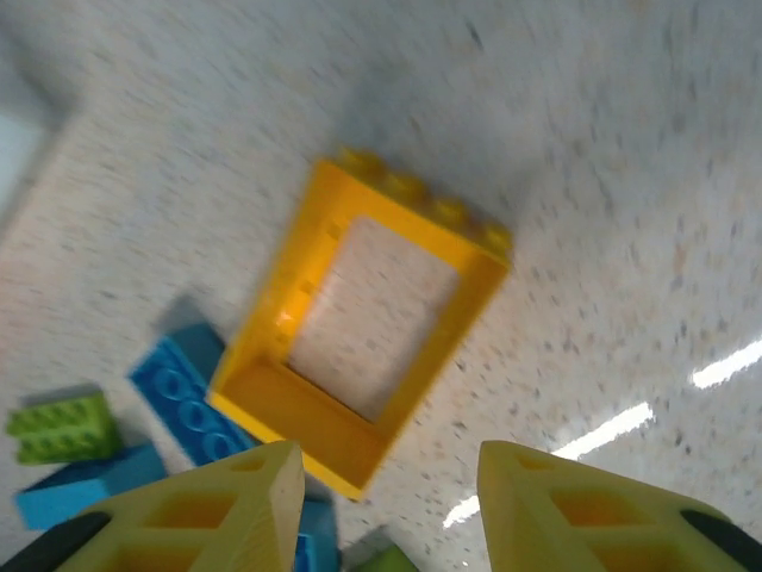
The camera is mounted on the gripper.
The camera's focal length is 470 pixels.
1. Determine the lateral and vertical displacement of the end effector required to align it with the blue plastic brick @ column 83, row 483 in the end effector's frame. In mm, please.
Left: 132 millimeters, down: 92 millimeters.
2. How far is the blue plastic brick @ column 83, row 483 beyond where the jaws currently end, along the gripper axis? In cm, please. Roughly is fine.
7 centimeters.
